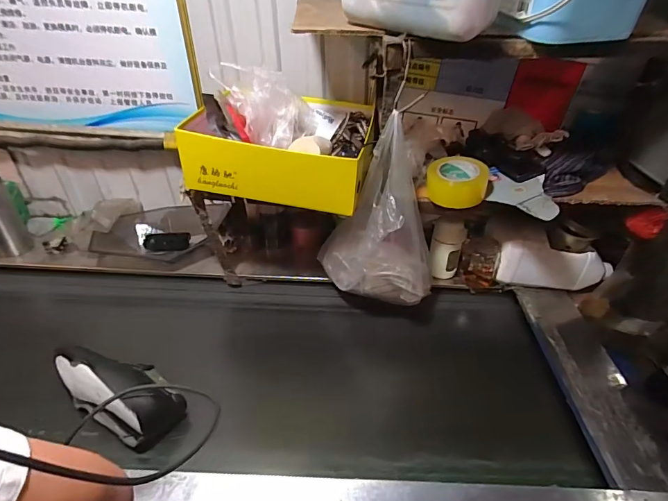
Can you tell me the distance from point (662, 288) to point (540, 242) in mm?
269

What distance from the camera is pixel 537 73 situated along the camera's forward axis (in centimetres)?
90.6

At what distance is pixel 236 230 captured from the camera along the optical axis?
1084 millimetres

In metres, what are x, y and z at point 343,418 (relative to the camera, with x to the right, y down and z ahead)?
(0.020, 0.336, 0.795)

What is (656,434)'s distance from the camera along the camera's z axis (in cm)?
64.2

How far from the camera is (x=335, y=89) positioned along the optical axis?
945 mm

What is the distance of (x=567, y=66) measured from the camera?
2.810ft

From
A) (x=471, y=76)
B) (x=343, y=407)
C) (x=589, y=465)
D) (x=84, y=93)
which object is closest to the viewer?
(x=589, y=465)

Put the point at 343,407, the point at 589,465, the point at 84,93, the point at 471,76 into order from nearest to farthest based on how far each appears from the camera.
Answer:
the point at 589,465 → the point at 343,407 → the point at 471,76 → the point at 84,93

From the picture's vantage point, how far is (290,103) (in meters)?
0.775

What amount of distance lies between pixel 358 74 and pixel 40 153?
2.816ft

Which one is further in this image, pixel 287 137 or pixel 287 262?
pixel 287 262

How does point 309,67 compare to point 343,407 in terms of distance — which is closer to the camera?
point 343,407

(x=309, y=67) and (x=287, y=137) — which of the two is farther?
(x=309, y=67)

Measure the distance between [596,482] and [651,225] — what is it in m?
0.509

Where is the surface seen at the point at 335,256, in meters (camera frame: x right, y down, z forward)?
(0.005, 0.013, 0.877)

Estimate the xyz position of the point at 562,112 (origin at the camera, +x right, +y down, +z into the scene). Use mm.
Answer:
(544, -329, 908)

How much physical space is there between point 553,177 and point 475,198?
0.584 ft

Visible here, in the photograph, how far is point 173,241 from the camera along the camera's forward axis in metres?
1.065

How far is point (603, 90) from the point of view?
853mm

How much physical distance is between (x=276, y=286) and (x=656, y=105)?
92.1 centimetres

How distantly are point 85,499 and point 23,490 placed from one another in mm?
49

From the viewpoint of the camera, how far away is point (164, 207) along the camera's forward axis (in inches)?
46.48
